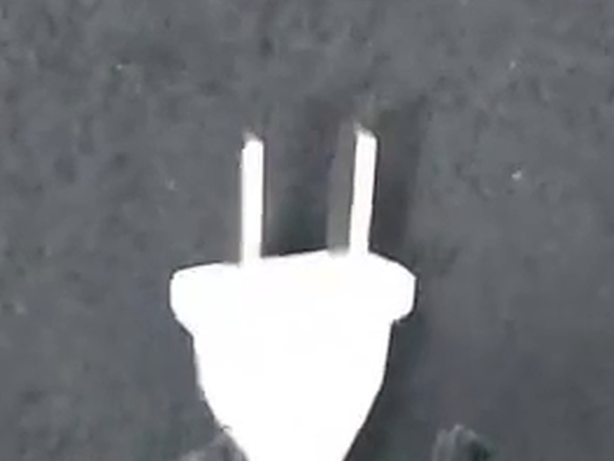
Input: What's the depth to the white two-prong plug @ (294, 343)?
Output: About 0.110 metres
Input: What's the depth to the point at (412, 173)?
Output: About 0.120 metres
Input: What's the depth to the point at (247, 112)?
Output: About 0.119 metres
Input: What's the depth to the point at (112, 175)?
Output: About 0.118 metres
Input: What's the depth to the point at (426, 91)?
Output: About 0.120 metres
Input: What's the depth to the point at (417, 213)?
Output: About 0.121 metres
